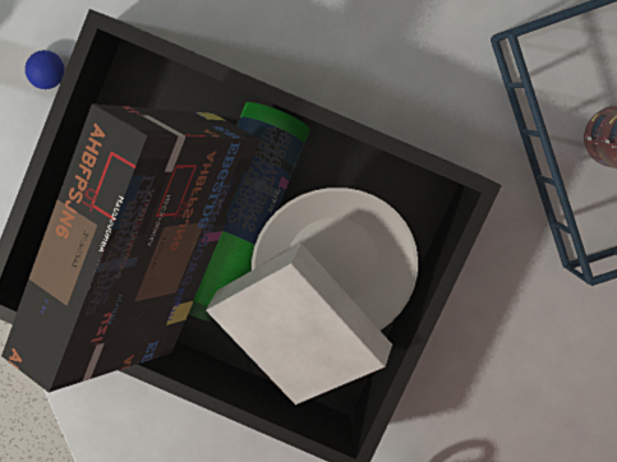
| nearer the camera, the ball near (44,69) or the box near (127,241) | box |
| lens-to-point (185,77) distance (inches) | 37.1 |
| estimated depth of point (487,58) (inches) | 37.1 |
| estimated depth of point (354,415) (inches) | 38.4 |
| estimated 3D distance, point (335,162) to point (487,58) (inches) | 7.2 |
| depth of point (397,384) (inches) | 34.2 |
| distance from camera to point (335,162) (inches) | 37.6 |
